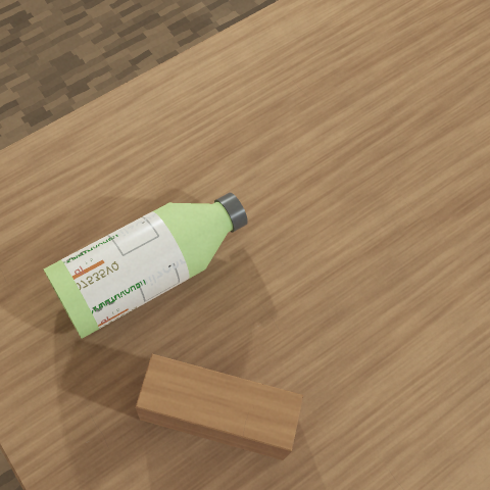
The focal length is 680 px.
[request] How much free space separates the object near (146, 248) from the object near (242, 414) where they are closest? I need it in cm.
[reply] 4.3
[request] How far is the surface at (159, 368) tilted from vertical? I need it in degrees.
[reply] 90
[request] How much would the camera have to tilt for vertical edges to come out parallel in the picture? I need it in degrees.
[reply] 65
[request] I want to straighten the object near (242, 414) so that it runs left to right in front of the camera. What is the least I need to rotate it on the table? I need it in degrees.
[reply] 14
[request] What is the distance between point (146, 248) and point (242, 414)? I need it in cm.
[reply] 13.9
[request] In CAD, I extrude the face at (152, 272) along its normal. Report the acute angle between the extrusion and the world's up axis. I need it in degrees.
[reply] 44
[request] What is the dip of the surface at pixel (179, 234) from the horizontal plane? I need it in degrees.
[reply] 14
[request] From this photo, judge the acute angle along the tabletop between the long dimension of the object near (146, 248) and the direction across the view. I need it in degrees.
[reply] 33
